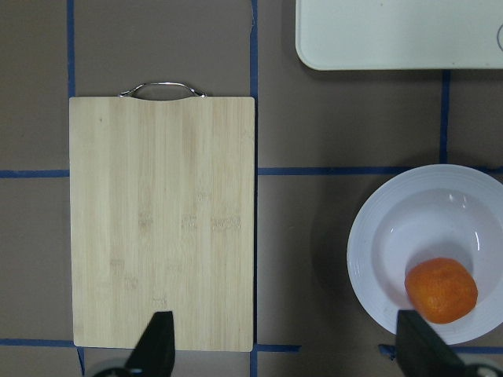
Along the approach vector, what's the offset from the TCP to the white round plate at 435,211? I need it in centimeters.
That'd be 29.6 cm.
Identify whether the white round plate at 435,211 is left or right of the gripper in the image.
right
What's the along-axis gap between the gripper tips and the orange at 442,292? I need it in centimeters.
That'd be 23.2 cm.
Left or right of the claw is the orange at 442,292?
Right, as far as I can tell.
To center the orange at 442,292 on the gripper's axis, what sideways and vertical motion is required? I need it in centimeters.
The gripper should go 19.6 cm to the right and 8.1 cm down.
